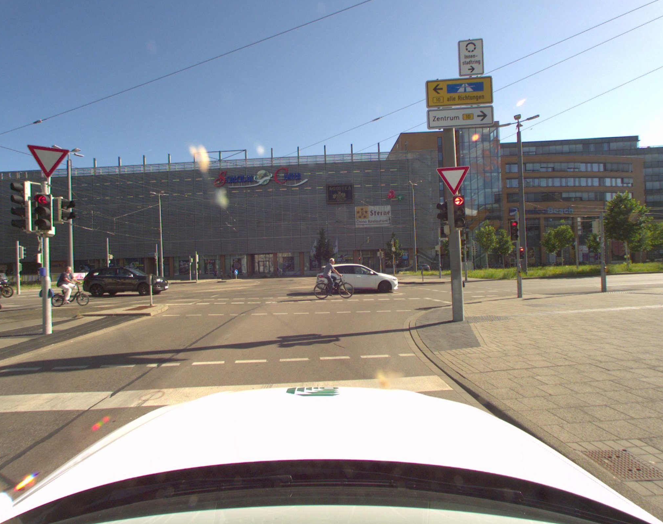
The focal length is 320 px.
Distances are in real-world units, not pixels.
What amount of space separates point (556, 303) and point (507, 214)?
66913 millimetres

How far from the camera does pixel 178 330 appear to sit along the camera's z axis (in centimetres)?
741

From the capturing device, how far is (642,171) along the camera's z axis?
76165 mm

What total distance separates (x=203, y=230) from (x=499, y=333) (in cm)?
6345

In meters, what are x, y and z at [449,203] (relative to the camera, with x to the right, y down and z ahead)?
(24.45, -12.16, 69.79)

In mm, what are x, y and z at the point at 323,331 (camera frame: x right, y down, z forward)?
(-239, 1620, 7505)

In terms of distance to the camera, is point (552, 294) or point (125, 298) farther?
point (125, 298)

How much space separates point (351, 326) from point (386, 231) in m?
56.6

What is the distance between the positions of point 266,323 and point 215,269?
163ft

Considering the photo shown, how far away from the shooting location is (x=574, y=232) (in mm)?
46455

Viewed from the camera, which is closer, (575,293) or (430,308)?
(430,308)

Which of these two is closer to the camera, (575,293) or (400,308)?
(400,308)

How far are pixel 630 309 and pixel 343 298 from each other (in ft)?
29.4

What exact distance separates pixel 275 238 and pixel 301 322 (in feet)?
182

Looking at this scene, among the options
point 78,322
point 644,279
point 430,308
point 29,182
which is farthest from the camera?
point 644,279

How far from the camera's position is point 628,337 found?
19.4 feet

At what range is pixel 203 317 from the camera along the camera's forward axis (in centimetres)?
919

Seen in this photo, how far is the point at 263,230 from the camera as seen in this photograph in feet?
206

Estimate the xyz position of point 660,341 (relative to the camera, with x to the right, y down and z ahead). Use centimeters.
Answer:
(524, 126, 554)

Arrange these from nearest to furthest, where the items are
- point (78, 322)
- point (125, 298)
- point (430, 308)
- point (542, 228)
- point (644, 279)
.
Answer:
1. point (78, 322)
2. point (430, 308)
3. point (125, 298)
4. point (644, 279)
5. point (542, 228)

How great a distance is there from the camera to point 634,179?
7528 cm

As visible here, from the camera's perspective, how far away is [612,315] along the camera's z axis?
324 inches

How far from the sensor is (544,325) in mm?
7389
